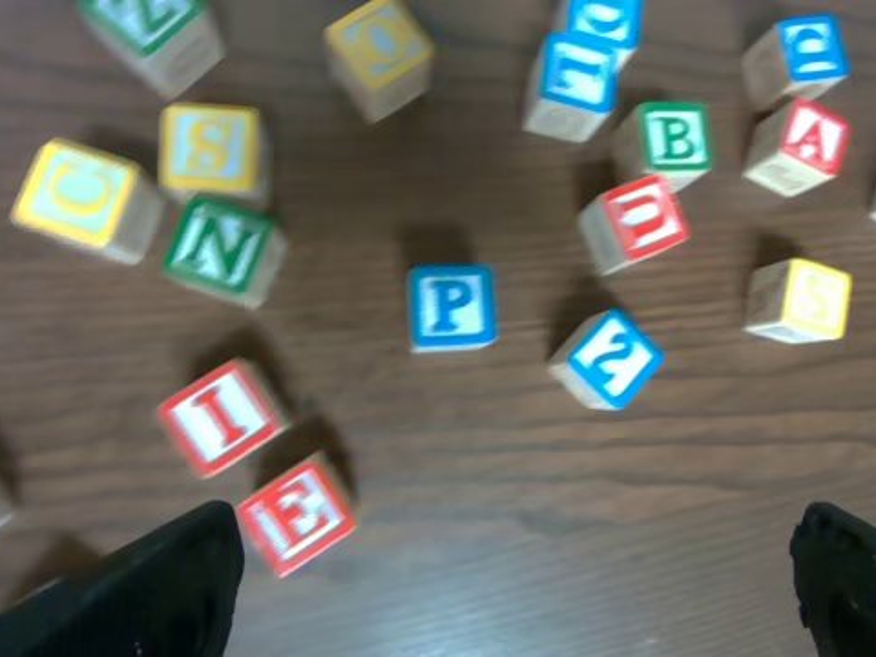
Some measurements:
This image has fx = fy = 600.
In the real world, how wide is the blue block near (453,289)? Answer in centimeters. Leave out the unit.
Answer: 3.2
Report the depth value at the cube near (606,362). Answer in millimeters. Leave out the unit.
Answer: 230
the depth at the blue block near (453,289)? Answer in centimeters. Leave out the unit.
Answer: 22.1
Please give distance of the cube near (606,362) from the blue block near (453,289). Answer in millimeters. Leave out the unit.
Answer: 65
